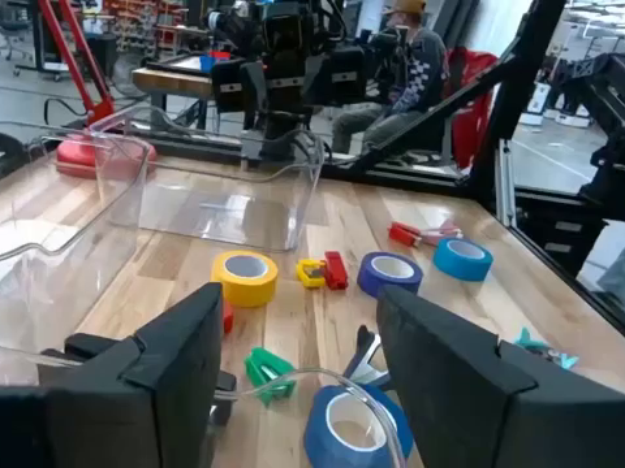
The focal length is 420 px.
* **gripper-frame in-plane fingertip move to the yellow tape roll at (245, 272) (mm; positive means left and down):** [29, 105]
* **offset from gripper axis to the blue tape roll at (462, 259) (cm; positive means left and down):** [-20.1, 11.9]
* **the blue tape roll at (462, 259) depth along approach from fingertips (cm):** 31.9
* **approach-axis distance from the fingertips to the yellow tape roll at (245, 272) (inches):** 10.0
